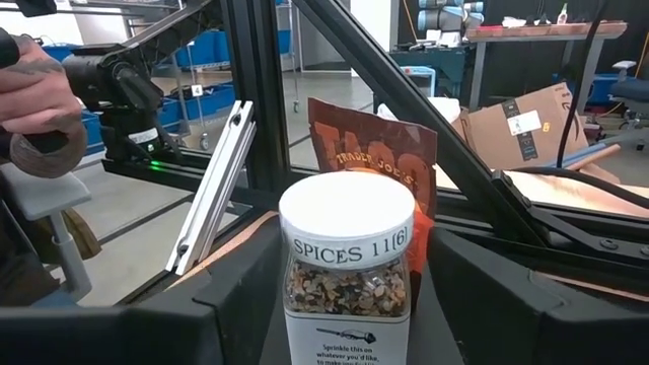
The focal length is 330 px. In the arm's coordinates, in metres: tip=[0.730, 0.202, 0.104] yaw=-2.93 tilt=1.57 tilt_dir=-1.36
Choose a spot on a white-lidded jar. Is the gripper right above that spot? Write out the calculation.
White-lidded jar: pixel (346, 261)
Spot straight below the gripper: (357, 240)
Error right in the picture ~ -0.005 m
Error up in the picture ~ -0.016 m
Picture right, in the arm's axes = (cos(yaw), sin(yaw)) = (cos(-2.93), sin(-2.93)) = (-0.978, -0.210)
Picture up, in the arm's axes = (-sin(yaw), cos(yaw)) = (0.210, -0.978)
Move = error right * picture right + error up * picture up = -0.005 * (-0.978, -0.210) + (-0.016) * (0.210, -0.978) = (0.002, 0.017) m
New position = tip + move = (0.730, 0.202) + (0.002, 0.017) = (0.732, 0.219) m
Length of the move = sqrt(0.002**2 + 0.017**2) = 0.017 m
Lined up (within 0.02 m)? 0.017 < 0.02, so yes
